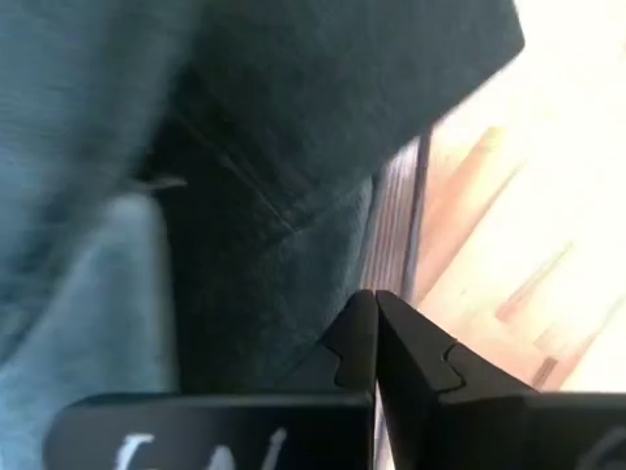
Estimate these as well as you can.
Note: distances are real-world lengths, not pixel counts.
the spot at pixel column 437, row 313 ↔ the spot at pixel column 438, row 281 distance: 0.6in
camera-to-spot at pixel column 438, row 281 distance: 8.2in
distance from camera to the spot at pixel column 605, row 223: 7.4in
the spot at pixel column 620, row 223 camera depth: 7.3in
the spot at pixel column 437, row 313 depth estimate: 8.0in
